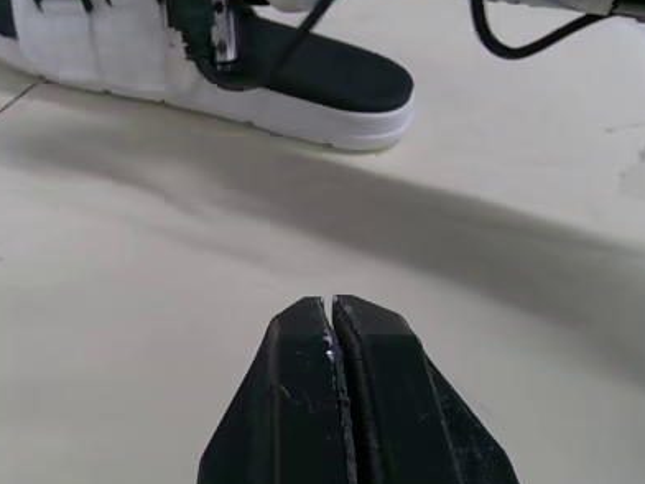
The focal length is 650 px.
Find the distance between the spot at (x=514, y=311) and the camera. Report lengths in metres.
0.286 m.

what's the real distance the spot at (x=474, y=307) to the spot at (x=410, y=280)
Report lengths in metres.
0.029 m.

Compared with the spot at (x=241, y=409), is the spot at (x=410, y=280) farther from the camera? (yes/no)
Yes.

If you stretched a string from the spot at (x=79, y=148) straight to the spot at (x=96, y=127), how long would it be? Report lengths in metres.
0.022 m.

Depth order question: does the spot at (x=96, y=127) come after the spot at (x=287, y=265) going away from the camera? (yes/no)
Yes.

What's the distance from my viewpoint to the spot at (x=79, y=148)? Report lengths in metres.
0.324 m.

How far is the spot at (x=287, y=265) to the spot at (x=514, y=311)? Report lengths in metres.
0.100 m.

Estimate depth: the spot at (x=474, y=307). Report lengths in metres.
0.283 m.

